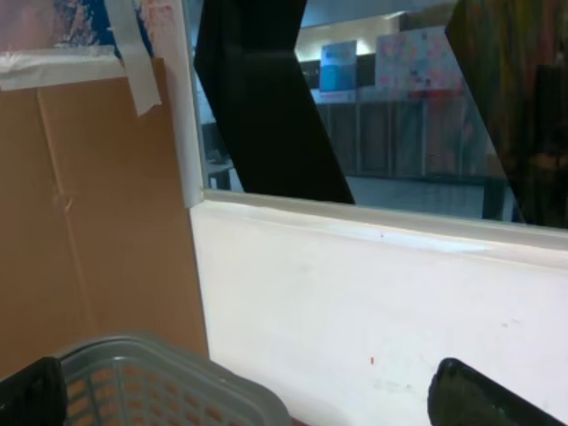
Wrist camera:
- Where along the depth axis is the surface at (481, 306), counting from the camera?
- 51.9cm.
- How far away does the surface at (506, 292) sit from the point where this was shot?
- 49.9cm.
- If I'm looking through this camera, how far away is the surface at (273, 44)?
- 64.3cm.
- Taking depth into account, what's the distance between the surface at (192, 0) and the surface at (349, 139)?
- 35.4cm.
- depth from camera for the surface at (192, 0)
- 71.5cm.
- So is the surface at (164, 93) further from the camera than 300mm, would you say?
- Yes.
